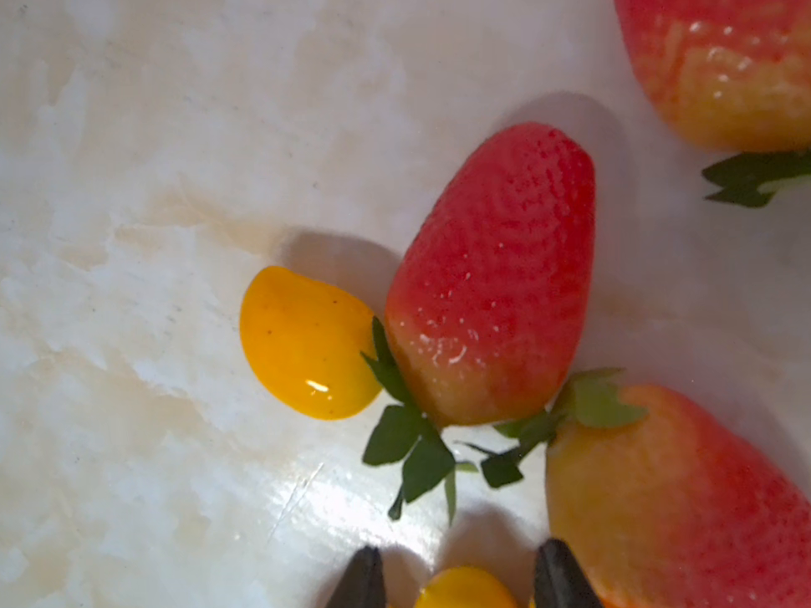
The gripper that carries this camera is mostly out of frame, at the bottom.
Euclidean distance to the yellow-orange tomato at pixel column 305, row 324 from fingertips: 5.9 centimeters
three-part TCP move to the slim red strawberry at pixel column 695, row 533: 4.2 centimeters right / 0.0 centimeters up / 0.9 centimeters forward
